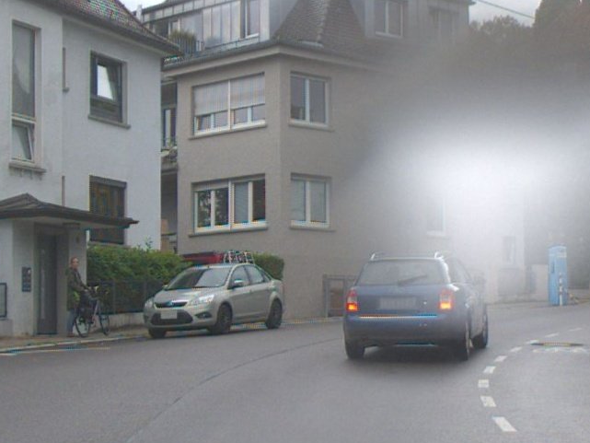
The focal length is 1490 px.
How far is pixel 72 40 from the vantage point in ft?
120

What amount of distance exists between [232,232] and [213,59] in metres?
5.31

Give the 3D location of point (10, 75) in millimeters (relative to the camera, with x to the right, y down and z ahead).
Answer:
(-6366, -3102, 33570)

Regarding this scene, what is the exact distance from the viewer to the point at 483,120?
171 feet

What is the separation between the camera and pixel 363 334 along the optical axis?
786 inches

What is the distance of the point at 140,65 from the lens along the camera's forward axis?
39.5 m

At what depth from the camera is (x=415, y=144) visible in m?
49.7

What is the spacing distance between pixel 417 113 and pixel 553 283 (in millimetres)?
7270

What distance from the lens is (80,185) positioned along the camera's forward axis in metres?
36.7

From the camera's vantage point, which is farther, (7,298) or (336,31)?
(336,31)

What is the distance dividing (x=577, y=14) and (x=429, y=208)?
22.2 meters

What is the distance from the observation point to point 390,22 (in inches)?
1969

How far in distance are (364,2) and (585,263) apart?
12.9m

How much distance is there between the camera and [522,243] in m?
53.4

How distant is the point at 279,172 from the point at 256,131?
1.67m

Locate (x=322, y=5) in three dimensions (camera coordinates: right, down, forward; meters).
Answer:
(0.91, -6.74, 48.78)

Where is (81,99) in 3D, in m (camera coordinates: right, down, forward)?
(-5.26, -2.85, 36.82)

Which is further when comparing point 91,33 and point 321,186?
point 321,186

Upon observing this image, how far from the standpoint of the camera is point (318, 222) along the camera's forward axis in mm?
46423

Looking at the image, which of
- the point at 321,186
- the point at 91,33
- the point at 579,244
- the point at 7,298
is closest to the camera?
the point at 7,298

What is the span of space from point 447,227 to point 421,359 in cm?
3100

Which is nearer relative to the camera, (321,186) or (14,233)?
(14,233)

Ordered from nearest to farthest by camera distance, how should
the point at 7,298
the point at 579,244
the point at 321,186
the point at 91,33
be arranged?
the point at 7,298 → the point at 91,33 → the point at 321,186 → the point at 579,244
